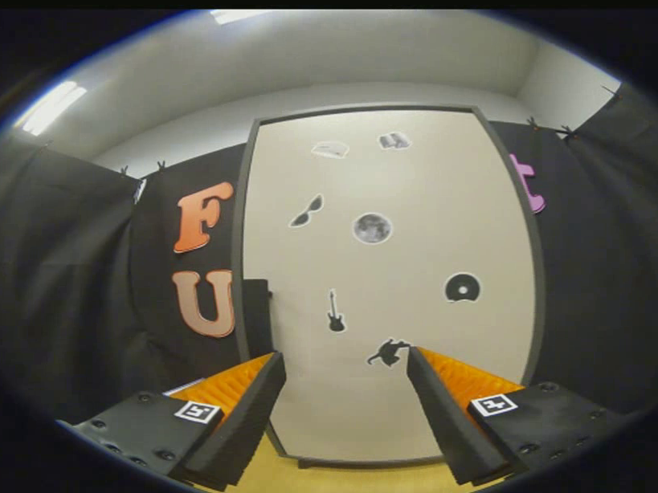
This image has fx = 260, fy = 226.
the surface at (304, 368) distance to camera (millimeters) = 285
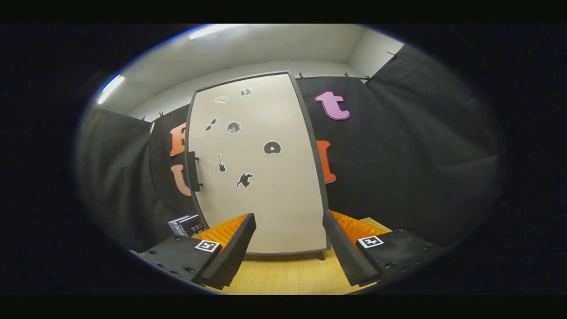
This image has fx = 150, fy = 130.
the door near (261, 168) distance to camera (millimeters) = 378
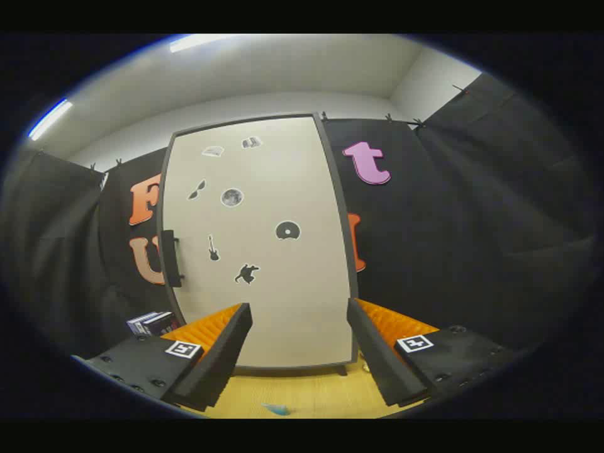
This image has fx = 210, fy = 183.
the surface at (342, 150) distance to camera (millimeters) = 863
